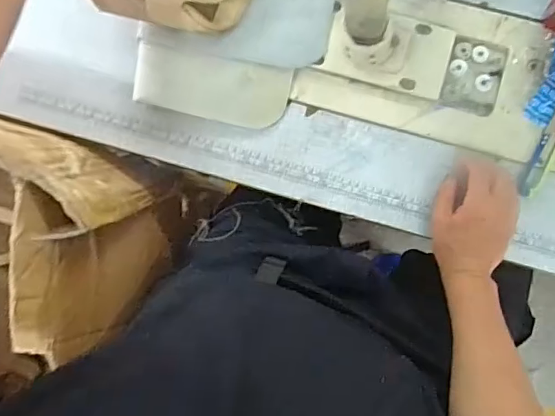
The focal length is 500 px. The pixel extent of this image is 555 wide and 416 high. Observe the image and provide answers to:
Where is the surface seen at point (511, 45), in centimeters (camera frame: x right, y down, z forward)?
(28.6, -20.0, 55.8)

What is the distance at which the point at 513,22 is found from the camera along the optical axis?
0.555 m

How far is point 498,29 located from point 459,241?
271 millimetres

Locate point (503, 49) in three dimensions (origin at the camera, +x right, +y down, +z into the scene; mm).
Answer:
(277, -195, 558)

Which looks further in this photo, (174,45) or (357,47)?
(174,45)

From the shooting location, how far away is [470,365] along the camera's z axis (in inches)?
18.74

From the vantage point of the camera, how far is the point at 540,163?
539mm

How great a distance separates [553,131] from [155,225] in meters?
0.530

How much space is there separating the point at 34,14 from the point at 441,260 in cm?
59.7

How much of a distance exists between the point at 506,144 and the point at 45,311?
0.520 metres

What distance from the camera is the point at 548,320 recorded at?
120.2cm

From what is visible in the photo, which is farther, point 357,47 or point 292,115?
point 292,115

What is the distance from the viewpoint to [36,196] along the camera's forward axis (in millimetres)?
540

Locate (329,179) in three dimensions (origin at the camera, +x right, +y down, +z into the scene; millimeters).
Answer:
(66, -36, 608)

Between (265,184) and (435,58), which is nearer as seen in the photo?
(435,58)

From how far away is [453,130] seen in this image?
0.569 m

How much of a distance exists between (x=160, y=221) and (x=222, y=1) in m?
0.311

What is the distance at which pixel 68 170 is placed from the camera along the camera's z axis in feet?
1.978

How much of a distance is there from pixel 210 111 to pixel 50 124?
0.661 feet

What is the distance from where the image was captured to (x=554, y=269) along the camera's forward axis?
53.9cm

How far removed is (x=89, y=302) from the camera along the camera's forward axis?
595 millimetres
